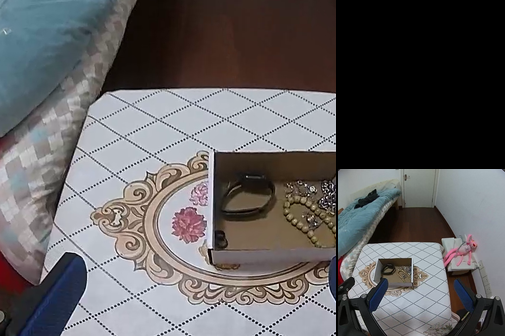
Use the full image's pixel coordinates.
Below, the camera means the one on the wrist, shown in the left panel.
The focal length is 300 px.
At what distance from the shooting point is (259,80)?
3.591ft

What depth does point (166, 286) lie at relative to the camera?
0.34 metres

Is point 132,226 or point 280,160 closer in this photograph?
point 280,160

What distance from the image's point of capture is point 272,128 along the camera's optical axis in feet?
1.42

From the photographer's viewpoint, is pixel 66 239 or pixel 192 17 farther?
pixel 192 17

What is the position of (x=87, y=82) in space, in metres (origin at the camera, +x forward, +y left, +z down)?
(0.567, 0.166, -0.170)

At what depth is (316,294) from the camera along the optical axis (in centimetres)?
30.1

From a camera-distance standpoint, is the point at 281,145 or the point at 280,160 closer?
the point at 280,160

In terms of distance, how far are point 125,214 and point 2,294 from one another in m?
0.72

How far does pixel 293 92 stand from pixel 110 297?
1.405 feet

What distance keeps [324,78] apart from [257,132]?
34.13 inches

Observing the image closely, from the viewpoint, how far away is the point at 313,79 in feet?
3.50

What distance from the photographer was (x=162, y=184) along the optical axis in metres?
0.41

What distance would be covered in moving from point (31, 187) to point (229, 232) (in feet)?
1.01

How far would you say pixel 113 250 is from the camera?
0.37 meters

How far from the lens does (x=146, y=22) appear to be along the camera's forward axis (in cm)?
140.9

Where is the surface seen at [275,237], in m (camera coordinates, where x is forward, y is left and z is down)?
(0.347, -0.134, 0.088)
